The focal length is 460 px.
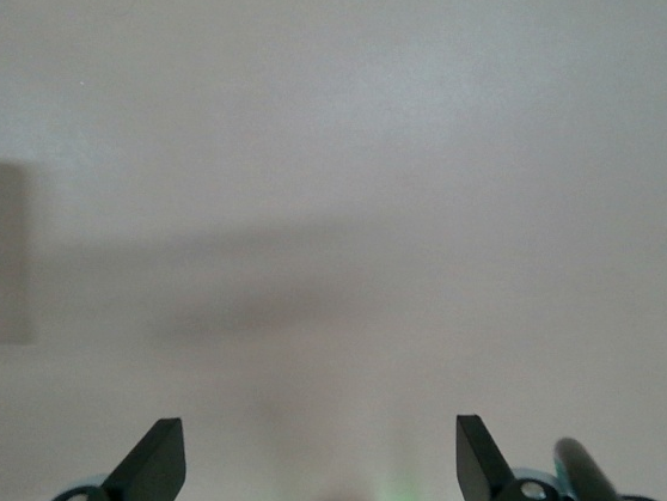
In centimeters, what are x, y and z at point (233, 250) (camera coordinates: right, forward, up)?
(-13.4, 63.1, 0.0)

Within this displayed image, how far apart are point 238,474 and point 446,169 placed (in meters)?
0.545

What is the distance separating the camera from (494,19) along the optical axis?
21.86 inches

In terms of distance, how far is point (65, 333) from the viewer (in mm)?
668

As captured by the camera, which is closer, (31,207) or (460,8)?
(460,8)

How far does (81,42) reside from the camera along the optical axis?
0.584 metres

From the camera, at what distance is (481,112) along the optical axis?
579 mm

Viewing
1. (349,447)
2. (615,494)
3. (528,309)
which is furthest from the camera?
(349,447)

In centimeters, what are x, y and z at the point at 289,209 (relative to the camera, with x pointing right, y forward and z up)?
(-5.7, 61.6, 5.4)

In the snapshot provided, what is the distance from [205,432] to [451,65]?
0.617 m

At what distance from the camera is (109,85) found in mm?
593

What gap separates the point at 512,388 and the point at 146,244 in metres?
0.552

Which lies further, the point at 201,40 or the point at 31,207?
the point at 31,207

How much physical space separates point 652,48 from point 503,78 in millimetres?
184

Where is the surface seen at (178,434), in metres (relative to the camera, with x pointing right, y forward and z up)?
(-0.049, 0.148, -0.059)

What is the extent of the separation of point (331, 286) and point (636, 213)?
41.8 cm

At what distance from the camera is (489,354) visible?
64.6 centimetres

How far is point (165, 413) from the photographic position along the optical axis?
0.687 metres

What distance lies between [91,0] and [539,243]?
645 millimetres

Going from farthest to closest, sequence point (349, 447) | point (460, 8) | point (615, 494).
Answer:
point (349, 447) → point (460, 8) → point (615, 494)

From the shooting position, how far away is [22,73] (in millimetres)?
595

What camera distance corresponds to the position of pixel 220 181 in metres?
0.613

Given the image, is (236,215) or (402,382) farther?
(402,382)
